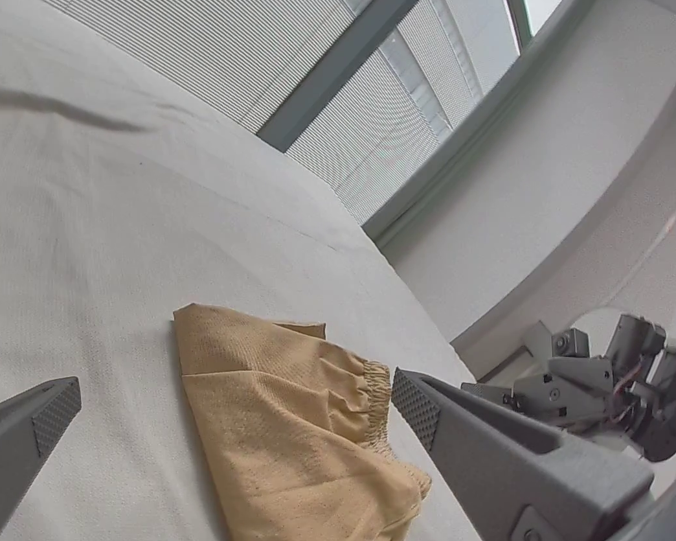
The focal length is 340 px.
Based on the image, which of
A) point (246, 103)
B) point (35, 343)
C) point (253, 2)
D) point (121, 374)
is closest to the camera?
point (35, 343)

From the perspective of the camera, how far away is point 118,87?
0.49 metres

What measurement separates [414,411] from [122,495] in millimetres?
174

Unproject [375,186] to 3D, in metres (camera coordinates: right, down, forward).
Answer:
(0.231, -0.486, 1.985)

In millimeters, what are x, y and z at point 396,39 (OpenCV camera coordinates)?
(326, -1012, 1334)

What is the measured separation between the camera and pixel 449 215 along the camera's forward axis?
2.10 metres

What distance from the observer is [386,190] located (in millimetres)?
2074

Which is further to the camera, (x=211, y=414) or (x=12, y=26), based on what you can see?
(x=12, y=26)

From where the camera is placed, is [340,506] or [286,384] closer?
[340,506]

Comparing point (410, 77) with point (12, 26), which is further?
point (410, 77)

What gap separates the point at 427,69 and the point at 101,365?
1849mm

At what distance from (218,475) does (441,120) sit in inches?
81.80

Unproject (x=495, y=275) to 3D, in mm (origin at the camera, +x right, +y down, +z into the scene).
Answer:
(910, 44, 1966)

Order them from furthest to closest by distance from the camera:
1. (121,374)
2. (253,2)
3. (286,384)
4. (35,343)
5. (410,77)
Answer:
(410,77) > (253,2) > (286,384) > (121,374) > (35,343)

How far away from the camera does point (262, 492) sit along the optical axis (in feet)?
0.66

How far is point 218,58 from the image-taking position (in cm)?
101.8

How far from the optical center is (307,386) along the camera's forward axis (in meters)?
0.31

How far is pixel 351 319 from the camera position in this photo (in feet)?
2.02

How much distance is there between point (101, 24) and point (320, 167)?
1183 mm

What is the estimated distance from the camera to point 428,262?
2.13m

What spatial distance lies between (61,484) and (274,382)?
165mm

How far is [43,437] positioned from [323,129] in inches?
62.79

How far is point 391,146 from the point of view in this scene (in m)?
1.82
